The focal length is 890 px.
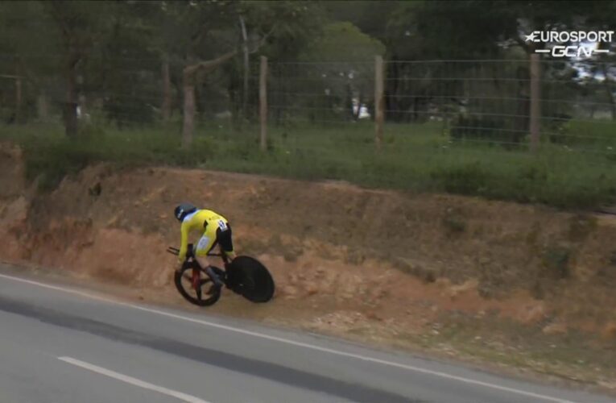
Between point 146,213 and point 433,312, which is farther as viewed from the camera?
point 146,213

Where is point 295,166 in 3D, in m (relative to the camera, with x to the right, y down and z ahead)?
(-0.22, -0.61, 15.48)

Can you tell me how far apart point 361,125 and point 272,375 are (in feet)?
24.6

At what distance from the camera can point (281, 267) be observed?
1358cm

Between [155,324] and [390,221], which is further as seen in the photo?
[390,221]

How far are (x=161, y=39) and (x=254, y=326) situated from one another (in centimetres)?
1238

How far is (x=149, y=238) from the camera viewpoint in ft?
51.8

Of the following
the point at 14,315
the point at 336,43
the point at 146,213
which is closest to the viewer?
the point at 14,315

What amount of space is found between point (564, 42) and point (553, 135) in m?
2.84

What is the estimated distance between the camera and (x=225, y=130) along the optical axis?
18.1 meters

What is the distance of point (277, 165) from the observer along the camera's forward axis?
15844 mm

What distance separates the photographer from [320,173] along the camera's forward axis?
15.1 metres

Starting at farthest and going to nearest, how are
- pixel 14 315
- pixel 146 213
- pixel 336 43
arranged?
pixel 336 43 → pixel 146 213 → pixel 14 315

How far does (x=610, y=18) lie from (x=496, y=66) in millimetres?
2587

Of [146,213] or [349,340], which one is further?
[146,213]

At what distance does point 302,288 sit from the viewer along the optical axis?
42.8 ft

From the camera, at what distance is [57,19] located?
2041 cm

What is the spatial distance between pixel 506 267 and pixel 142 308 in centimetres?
508

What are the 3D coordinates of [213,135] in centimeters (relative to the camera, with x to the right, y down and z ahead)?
(-191, -135, 1817)

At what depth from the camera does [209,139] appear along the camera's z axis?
59.0ft

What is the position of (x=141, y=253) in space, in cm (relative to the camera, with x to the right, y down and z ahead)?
(-291, 91, 1559)

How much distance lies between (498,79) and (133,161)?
7694mm

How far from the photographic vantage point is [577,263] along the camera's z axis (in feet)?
37.0
